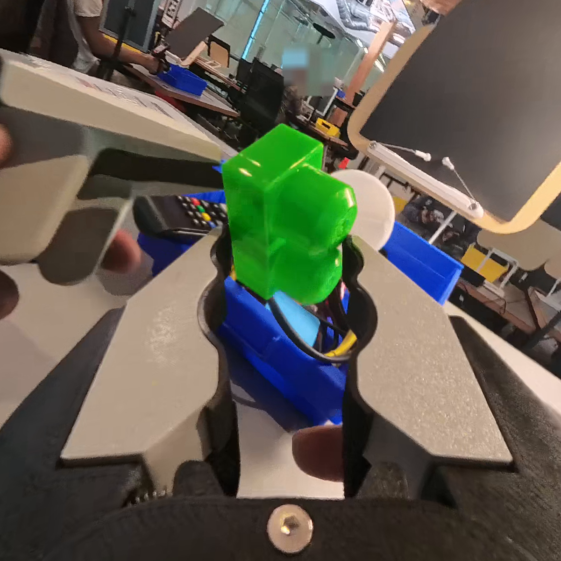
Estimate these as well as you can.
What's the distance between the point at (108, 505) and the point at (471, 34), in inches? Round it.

30 inches or so.

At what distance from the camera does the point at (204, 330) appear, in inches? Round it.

It's roughly 3 inches from the lens.

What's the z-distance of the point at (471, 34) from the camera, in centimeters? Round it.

Roughly 59 centimeters.

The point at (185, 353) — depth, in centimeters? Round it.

8 centimeters.

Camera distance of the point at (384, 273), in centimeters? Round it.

Roughly 11 centimeters.

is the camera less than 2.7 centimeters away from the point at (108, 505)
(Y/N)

N

